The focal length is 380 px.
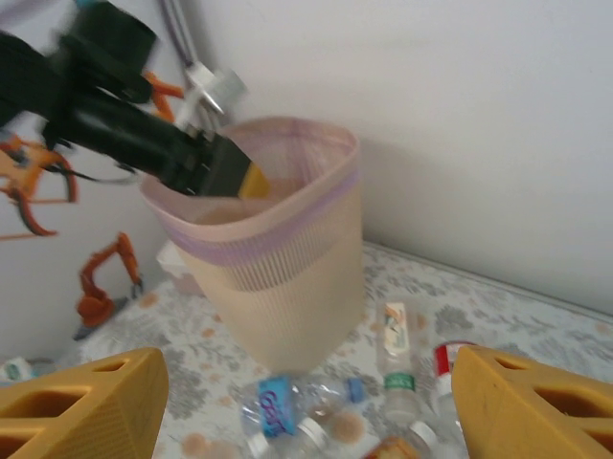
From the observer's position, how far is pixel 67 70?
0.306m

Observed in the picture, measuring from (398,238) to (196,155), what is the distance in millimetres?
523

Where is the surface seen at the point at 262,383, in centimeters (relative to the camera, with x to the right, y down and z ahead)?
(-5.9, 20.5, 49.5)

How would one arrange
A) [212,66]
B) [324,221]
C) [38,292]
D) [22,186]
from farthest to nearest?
[212,66], [38,292], [22,186], [324,221]

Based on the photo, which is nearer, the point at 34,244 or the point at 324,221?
the point at 324,221

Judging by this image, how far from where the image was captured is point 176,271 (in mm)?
701

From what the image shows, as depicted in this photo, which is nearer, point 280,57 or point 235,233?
point 235,233

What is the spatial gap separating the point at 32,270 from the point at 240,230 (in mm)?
520

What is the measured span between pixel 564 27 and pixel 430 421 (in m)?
0.494

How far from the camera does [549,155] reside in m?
0.510

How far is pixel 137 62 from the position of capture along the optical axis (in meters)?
0.342

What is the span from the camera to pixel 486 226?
2.071 ft

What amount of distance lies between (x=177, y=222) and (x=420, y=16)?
42.5cm

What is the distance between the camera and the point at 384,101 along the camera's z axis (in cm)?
62.0

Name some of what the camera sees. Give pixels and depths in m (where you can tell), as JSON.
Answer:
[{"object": "blue-labelled bottle", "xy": [287, 406], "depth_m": 0.475}, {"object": "bin", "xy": [278, 268], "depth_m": 0.411}, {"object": "small white box", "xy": [177, 263]}]

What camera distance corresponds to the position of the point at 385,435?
468mm

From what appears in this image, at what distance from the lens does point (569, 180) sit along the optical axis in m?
0.512

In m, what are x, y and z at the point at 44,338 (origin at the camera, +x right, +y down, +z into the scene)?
(-0.497, 0.209, 0.706)
